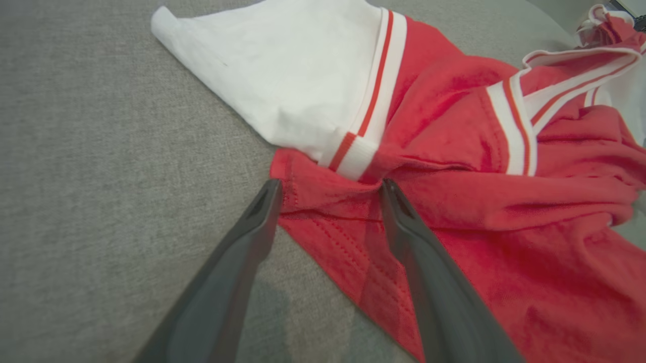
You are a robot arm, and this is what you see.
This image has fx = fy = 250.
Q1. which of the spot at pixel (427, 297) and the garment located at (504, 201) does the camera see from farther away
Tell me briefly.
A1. The garment located at (504, 201), by depth.

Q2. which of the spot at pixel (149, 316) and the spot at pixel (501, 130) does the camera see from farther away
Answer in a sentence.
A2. The spot at pixel (501, 130) is deeper.

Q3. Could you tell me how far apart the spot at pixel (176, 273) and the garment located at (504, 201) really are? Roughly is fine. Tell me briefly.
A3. Roughly 0.13 m.

